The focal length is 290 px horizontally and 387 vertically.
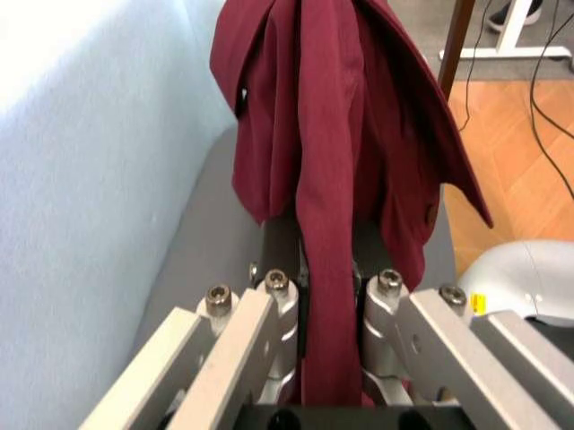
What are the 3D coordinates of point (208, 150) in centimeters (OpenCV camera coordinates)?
(-21.8, -14.4, 83.8)

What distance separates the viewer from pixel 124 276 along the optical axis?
57.0 centimetres

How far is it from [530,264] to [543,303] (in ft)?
0.269

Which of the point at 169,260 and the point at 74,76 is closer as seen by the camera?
the point at 74,76

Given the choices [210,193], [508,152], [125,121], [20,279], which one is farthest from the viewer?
[508,152]

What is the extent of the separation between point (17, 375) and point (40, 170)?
216 millimetres

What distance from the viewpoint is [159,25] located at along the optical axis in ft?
2.031

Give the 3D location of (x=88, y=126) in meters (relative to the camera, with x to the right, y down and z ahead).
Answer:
(-0.327, -0.112, 0.482)

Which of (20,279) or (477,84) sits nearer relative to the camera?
(20,279)

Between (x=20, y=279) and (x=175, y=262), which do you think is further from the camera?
(x=175, y=262)

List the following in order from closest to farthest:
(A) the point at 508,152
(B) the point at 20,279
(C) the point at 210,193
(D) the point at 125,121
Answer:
1. (B) the point at 20,279
2. (D) the point at 125,121
3. (C) the point at 210,193
4. (A) the point at 508,152

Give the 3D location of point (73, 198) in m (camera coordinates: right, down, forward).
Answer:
(-0.337, -0.022, 0.464)

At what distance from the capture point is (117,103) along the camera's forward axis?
534 mm

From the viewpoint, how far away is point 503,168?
114.5cm

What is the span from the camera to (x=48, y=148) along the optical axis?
42.7 cm

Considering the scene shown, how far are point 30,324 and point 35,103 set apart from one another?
0.237 m

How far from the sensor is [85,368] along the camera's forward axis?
50.2cm

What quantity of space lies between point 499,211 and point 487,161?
197mm

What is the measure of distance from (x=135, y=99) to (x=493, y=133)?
1374 millimetres

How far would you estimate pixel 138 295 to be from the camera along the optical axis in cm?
61.0

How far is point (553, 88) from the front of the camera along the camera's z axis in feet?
4.357

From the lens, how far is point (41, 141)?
0.420 metres

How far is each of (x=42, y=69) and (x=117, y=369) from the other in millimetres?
417
